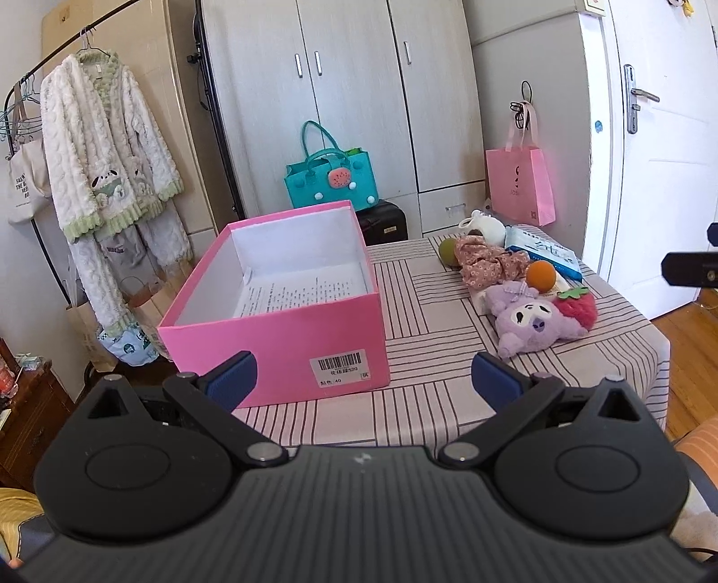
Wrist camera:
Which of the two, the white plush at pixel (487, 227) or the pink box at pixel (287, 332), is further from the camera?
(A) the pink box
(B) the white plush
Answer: (B)
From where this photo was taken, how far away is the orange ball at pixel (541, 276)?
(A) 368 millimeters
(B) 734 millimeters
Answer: (A)
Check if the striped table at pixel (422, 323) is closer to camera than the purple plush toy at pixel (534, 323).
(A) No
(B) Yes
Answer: (A)
